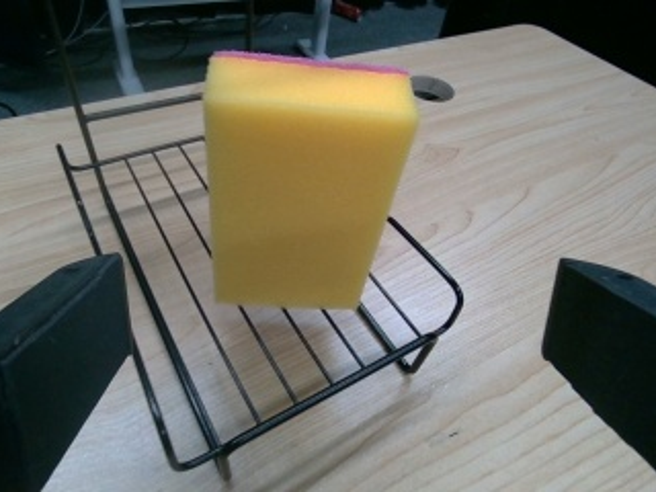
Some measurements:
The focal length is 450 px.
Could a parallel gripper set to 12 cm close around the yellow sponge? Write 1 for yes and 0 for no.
1

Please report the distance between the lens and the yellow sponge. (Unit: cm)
14.1 cm.

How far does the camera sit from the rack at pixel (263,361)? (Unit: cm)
23.7 cm.

